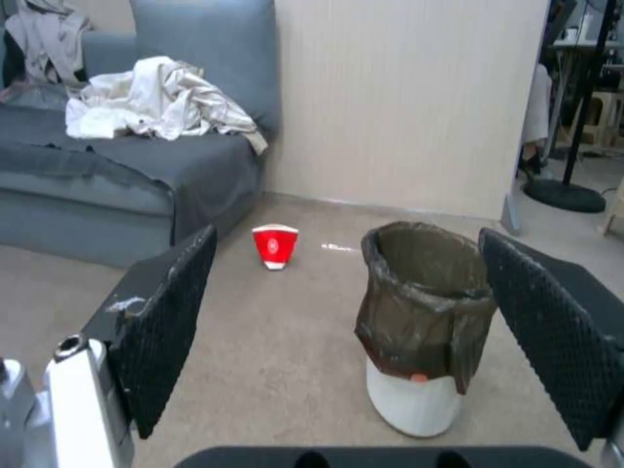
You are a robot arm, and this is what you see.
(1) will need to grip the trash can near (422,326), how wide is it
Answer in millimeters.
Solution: 231mm
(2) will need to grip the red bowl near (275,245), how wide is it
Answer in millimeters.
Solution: 131mm
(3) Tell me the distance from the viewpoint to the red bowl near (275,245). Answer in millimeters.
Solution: 1033mm
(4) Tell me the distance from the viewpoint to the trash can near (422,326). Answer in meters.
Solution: 0.518m
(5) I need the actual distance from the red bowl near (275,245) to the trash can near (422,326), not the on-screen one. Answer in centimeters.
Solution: 59.9cm
